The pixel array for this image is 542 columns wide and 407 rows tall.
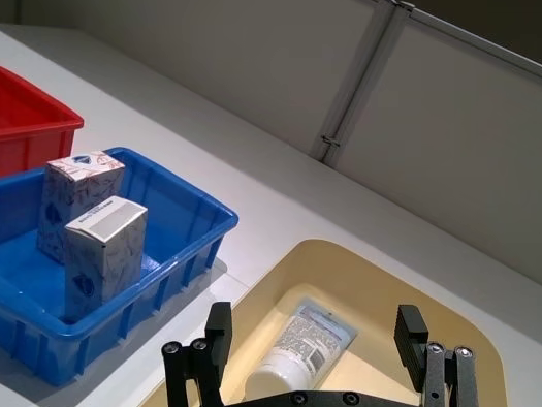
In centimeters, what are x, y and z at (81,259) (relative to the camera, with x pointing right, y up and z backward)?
(-14.7, -4.4, -32.1)

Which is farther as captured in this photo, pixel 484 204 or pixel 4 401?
pixel 484 204

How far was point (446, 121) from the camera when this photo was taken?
0.800 m

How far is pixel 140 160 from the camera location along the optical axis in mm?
498

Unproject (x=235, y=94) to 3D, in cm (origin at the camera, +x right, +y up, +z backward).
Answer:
(-8.3, 26.1, -98.0)

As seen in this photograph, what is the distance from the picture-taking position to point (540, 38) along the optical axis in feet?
6.370

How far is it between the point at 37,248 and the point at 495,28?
2.311 m

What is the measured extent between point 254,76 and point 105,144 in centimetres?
41.8

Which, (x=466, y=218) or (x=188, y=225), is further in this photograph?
(x=466, y=218)

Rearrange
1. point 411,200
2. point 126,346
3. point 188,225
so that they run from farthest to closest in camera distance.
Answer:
point 411,200, point 188,225, point 126,346

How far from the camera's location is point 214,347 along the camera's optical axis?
0.150 metres

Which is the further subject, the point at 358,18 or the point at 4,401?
the point at 358,18

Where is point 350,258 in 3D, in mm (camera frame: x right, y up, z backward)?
(94, -65, -478)

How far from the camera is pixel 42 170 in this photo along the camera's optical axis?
0.408m

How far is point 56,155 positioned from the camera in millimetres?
527

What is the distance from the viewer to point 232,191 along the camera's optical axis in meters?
0.673

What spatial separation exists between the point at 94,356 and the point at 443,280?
21.78 inches

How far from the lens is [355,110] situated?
0.872 metres

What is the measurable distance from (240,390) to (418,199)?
2.106ft

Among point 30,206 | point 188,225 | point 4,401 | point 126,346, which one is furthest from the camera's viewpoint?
point 188,225

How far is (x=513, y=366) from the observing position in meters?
0.541

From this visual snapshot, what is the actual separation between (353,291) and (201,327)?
0.187 meters
